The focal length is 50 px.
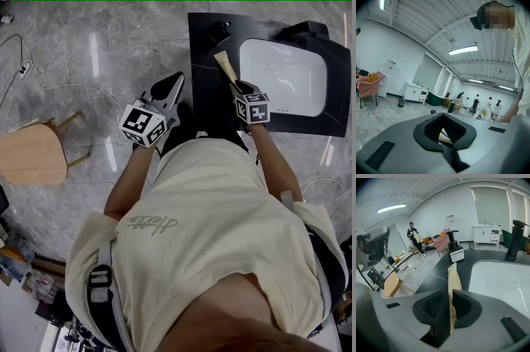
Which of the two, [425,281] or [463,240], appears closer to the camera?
[425,281]

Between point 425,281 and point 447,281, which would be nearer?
point 447,281

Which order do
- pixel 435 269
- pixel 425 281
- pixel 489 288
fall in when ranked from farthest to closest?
pixel 435 269 → pixel 425 281 → pixel 489 288

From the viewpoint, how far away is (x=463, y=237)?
2156mm

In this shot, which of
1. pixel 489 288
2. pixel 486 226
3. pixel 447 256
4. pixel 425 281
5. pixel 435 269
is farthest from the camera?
pixel 486 226

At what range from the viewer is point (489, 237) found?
1.274 m

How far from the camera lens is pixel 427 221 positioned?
2.393 metres

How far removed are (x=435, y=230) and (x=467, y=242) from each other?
1.936 meters

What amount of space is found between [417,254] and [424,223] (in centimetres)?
200.9

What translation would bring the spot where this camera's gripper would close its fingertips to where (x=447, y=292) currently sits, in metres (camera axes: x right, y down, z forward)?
(0.009, 0.041, 0.050)

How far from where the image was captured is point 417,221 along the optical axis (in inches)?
102.56

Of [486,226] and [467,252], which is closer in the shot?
[467,252]

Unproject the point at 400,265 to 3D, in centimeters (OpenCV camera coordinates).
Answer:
(-218.3, 5.5, 225.9)

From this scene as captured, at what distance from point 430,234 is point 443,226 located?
105.9cm

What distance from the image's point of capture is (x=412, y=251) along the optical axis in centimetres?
330.2

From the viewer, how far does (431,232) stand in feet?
9.208

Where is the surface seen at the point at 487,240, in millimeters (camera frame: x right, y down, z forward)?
(1629, -926, 1350)

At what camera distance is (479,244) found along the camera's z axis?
5.768 ft

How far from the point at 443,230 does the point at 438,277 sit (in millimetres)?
2279

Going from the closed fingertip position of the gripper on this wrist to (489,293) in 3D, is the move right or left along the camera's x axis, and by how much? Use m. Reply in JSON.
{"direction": "right", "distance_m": 0.134}

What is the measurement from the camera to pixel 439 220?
2.114m

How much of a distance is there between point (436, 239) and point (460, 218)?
1.403m

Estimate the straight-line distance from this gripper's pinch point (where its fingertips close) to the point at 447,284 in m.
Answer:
0.077

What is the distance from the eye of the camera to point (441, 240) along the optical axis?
1.655 m

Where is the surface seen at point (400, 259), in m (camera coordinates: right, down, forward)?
(-2.124, -0.248, 2.186)

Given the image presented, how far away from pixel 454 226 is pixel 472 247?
1201 mm

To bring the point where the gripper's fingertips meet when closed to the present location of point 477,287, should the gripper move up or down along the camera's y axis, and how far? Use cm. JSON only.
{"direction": "down", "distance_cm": 2.4}
